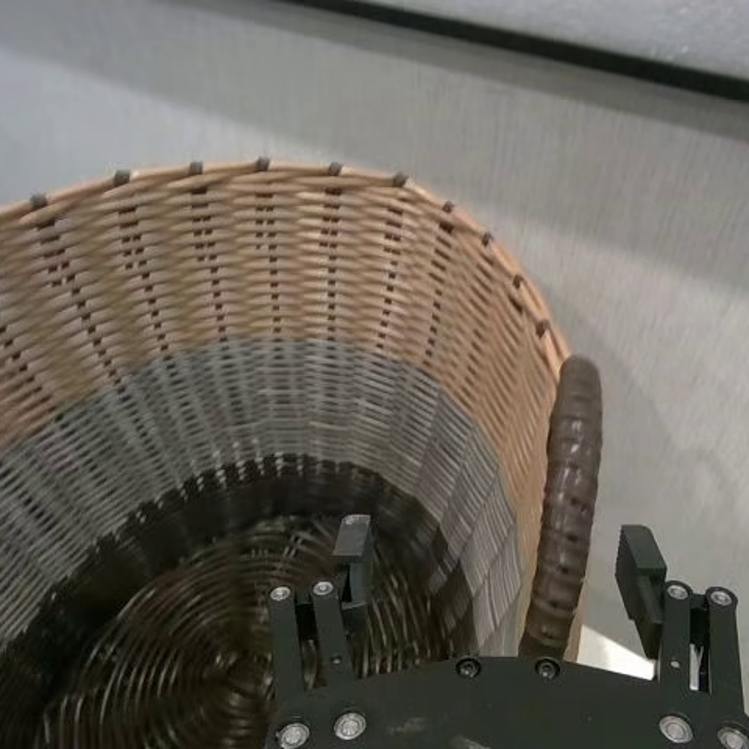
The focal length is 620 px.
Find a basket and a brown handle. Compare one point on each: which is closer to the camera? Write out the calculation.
Basket: pixel (216, 359), depth ~ 42.7 cm
Brown handle: pixel (576, 414), depth ~ 15.9 cm
Compare the depths: 15.9 < 42.7
Answer: brown handle
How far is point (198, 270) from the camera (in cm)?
38.5
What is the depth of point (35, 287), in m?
0.328
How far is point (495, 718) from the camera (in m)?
0.101
